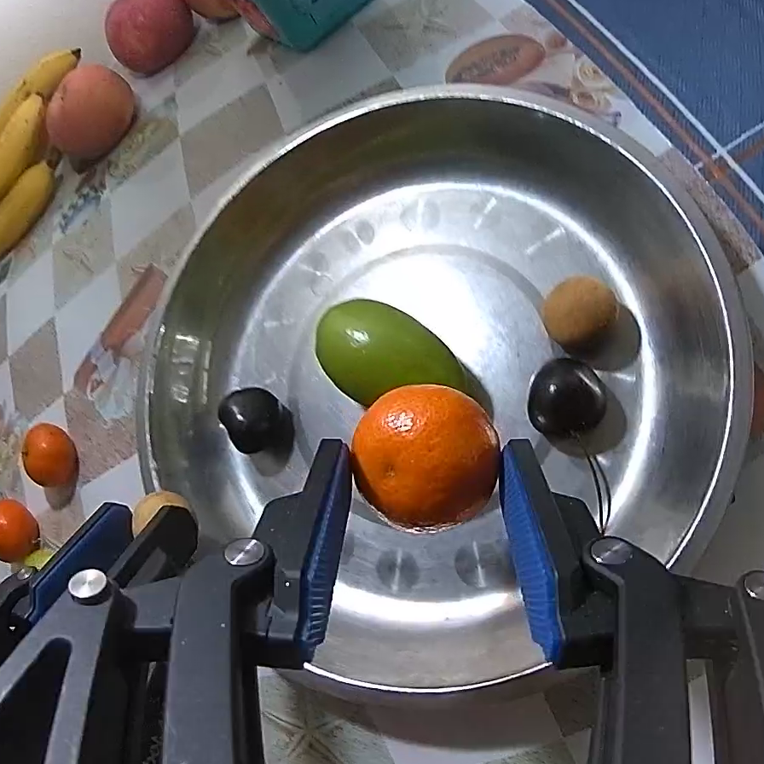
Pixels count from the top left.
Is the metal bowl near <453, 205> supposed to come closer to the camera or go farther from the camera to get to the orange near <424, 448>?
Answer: Closer.
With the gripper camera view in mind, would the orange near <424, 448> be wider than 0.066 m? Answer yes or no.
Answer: No.
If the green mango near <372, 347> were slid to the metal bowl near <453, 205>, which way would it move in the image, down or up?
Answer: Up.
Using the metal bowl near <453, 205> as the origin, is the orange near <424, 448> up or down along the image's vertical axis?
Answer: Down.
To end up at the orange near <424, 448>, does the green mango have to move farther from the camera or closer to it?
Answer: Closer.
